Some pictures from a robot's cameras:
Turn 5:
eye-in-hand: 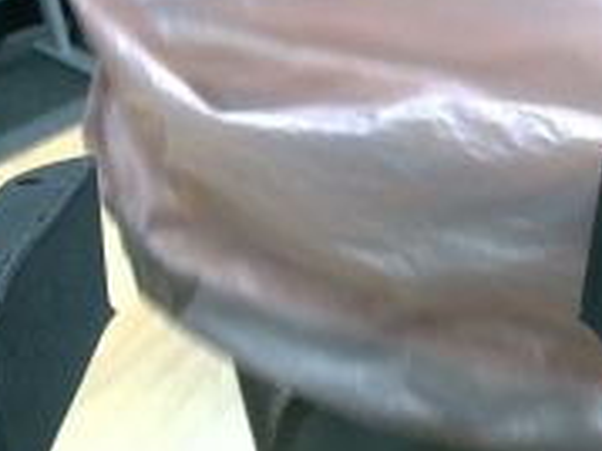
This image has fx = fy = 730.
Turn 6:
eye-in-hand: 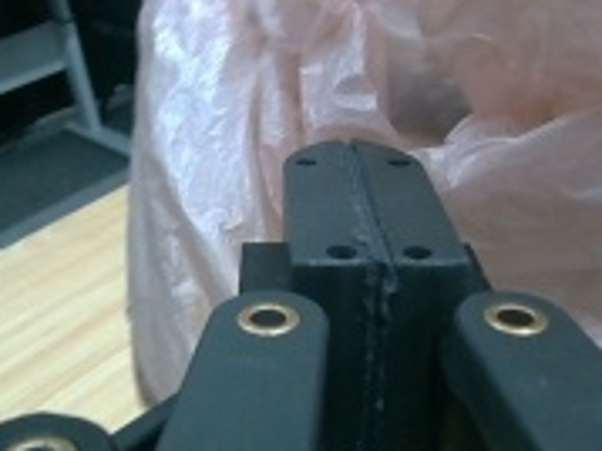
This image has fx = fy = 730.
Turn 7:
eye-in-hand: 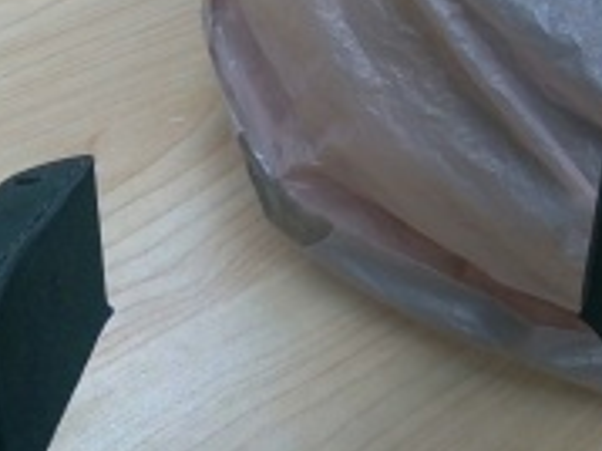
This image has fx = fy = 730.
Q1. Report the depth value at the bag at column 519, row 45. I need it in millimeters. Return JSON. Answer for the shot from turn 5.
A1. {"estimate_mm": 129}

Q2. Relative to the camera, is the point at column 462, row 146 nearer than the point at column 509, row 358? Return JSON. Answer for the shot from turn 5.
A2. {"estimate": true}

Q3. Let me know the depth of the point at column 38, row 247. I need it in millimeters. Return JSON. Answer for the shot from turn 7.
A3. {"estimate_mm": 83}

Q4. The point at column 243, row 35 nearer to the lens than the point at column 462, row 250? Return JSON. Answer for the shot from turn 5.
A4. {"estimate": false}

